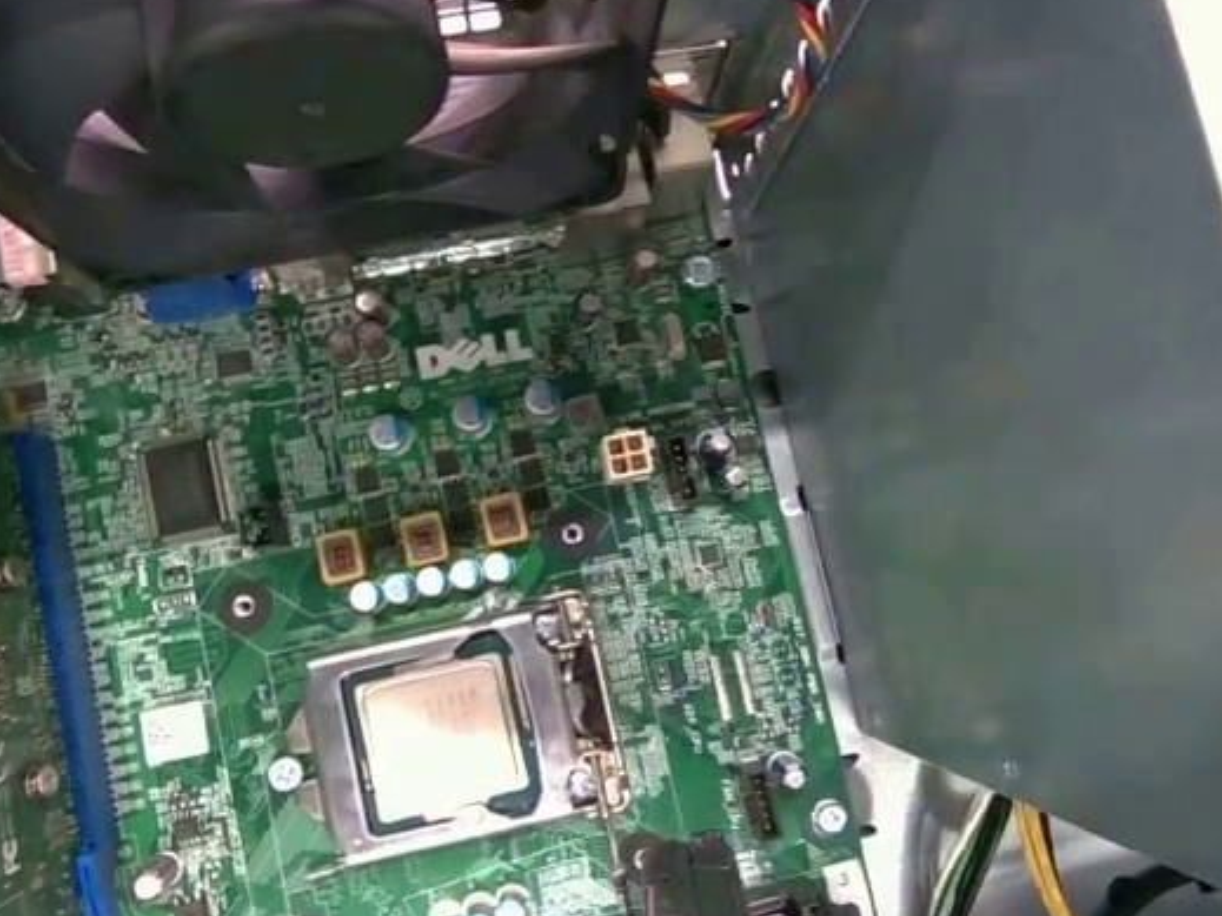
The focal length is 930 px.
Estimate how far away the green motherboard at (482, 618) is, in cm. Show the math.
Actual size ≈ 16.1 cm
Endpoints: (70, 675), (794, 576)
Apparent size = √((794 − 70)² + (675 − 576)²) = 731 px
Depth = focal length × actual size ÷ apparent size = 930 × 16.1 ÷ 731 = 20.5 cm
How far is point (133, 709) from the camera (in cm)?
20.3
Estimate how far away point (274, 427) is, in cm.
21.3
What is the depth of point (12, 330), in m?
0.21
